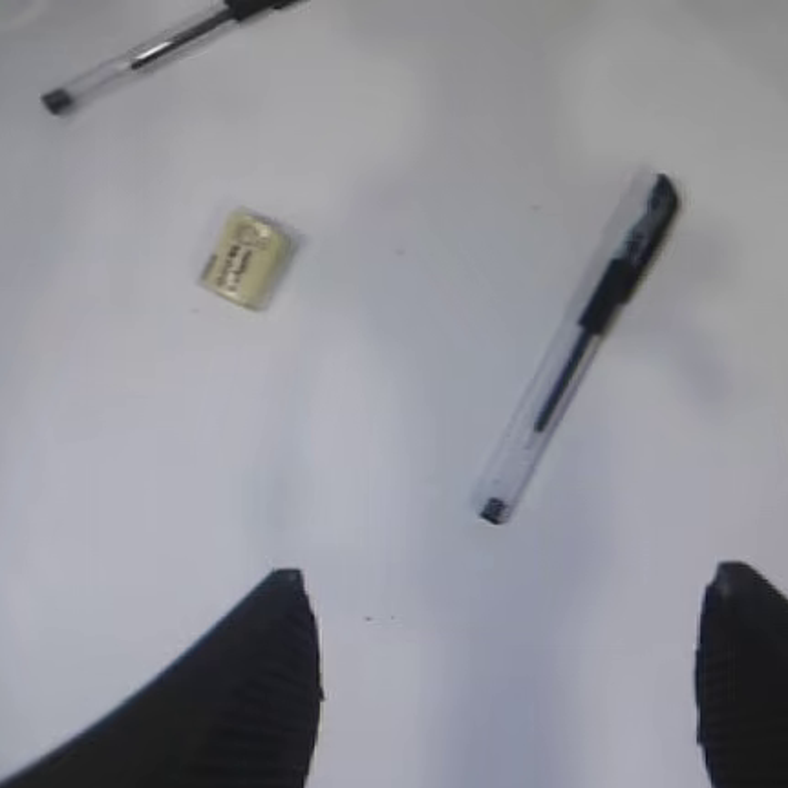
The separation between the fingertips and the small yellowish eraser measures 25.7 centimetres.
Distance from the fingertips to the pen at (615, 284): 23.6 centimetres.
